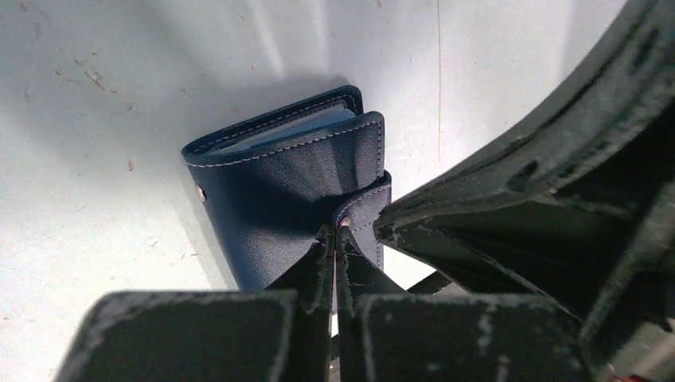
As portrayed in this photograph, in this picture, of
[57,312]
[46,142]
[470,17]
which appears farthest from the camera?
[470,17]

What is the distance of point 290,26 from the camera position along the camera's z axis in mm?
120

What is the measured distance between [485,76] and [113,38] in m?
0.16

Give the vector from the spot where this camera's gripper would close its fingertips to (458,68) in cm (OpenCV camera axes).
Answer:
(5.9, -7.9, 1.7)

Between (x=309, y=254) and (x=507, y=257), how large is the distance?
0.06 m

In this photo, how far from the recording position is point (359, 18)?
13.1 cm

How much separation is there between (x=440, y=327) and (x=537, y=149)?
2.69 inches

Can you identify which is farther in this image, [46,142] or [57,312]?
[57,312]

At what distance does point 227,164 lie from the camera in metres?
0.12

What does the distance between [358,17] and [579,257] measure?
0.11 metres

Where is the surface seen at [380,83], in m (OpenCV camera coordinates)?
(0.017, -0.047, 0.149)

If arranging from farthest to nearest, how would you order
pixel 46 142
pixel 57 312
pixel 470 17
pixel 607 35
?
pixel 470 17, pixel 57 312, pixel 46 142, pixel 607 35

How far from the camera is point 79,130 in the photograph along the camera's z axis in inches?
4.12

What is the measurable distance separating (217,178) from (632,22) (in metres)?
0.12

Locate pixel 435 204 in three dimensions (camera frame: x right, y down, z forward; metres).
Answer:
(0.031, 0.004, 0.113)

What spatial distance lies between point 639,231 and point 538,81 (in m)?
0.17

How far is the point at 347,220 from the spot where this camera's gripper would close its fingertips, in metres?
0.008

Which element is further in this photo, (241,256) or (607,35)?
(241,256)

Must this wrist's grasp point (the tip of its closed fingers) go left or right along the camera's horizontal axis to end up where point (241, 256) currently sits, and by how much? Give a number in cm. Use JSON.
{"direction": "left", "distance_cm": 3.8}

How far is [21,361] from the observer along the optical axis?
0.13 m

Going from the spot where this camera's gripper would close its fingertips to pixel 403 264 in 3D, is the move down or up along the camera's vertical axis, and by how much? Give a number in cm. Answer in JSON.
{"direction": "down", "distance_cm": 2.8}

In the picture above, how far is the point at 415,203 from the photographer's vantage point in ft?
0.41

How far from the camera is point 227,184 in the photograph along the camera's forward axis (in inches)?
4.71

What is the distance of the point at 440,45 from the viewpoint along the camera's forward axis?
0.510 feet

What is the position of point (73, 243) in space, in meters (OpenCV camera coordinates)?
(-0.094, 0.019, 0.120)

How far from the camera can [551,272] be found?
100 mm
